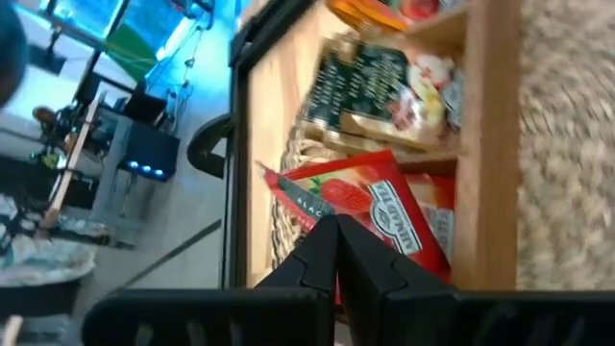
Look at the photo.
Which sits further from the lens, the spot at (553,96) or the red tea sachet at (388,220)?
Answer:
the spot at (553,96)
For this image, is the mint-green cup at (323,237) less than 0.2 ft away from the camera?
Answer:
I'd need a view that shows the mint-green cup, and this one doesn't.
